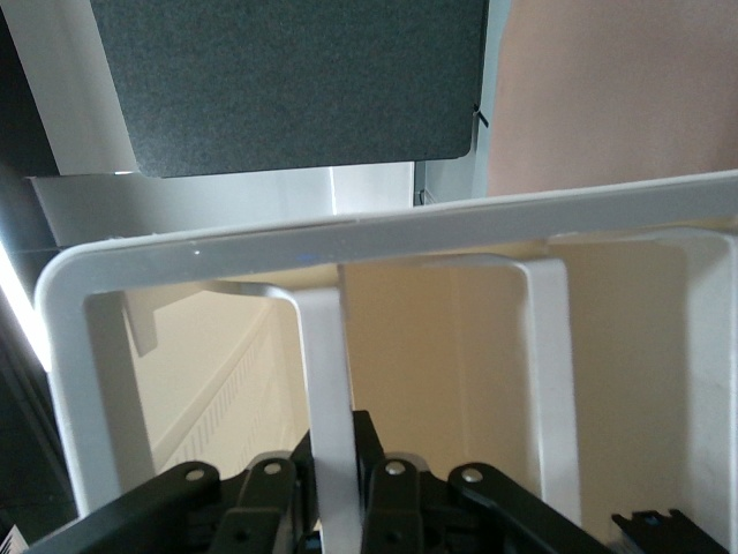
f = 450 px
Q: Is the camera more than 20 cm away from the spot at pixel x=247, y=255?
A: no
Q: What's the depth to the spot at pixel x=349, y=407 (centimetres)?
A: The camera is separated from the spot at pixel x=349, y=407 by 12.6 cm.
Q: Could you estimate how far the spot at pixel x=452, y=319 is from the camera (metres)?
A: The distance between the lens and the spot at pixel x=452, y=319 is 0.209 m.
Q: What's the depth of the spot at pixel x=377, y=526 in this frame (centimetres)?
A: The spot at pixel x=377, y=526 has a depth from the camera of 8.9 cm.
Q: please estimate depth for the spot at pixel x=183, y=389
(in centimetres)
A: From the viewpoint of this photo, the spot at pixel x=183, y=389 is 17.5 cm away.
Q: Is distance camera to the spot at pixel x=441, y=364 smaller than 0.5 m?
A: yes
